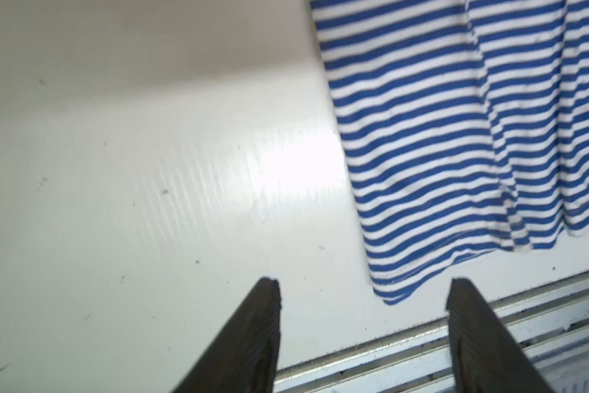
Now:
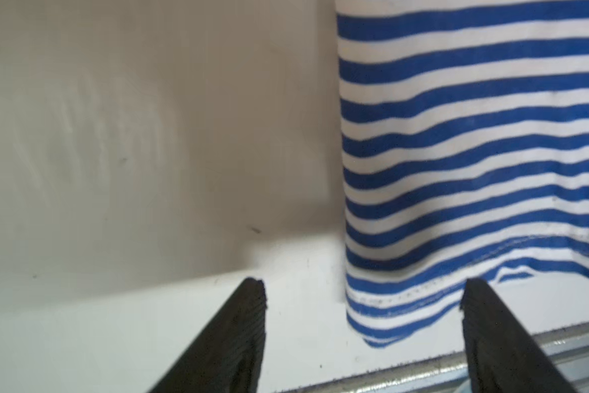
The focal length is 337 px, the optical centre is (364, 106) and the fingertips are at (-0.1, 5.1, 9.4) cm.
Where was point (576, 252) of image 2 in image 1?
[492, 236]
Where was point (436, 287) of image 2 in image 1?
[421, 267]
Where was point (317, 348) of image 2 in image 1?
[359, 313]
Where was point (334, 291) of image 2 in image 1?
[363, 273]
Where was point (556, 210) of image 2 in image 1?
[474, 214]
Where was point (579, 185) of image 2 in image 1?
[482, 199]
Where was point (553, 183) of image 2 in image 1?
[468, 200]
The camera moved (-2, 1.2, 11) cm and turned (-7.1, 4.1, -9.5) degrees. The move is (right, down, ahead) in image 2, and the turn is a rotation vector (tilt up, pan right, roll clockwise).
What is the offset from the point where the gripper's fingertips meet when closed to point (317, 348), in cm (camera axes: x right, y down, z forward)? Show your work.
Same point in image 1: (359, 313)
Lens distortion: small
Without the rotation = (359, 313) rotated by (7.1, -4.1, 9.5) degrees = (307, 255)
Parallax in y = 255 - 348 = -93 px
Pixels from centre = 255 - 106 = 149 px
Depth = (focal length × move down - pixels from centre × move ahead) / parallax = (337 × 1.2 - 149 × 11) / (-93) = (404.4 - 1639) / (-93) = -1234.6 / (-93) = 13.3 cm
Right of the camera ≈ -1.9 cm
Down from the camera ≈ 8.9 cm
Offset = (right, down, depth) - fingertips = (-1.9, 8.9, 13.3) - (-0.1, 5.1, 9.4) = (-1.8, 3.8, 3.9) cm
Between the fingers? no
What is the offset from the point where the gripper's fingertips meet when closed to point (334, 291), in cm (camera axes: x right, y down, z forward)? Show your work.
Same point in image 1: (363, 273)
Lens distortion: small, but non-square pixels can throw off triangulation
Depth ≈ 11.9 cm
Right of the camera ≈ -1.1 cm
Down from the camera ≈ 6.1 cm
Offset = (right, down, depth) - fingertips = (-1.1, 6.1, 11.9) - (-0.1, 5.1, 9.4) = (-1.0, 1.0, 2.5) cm
Between the fingers? no
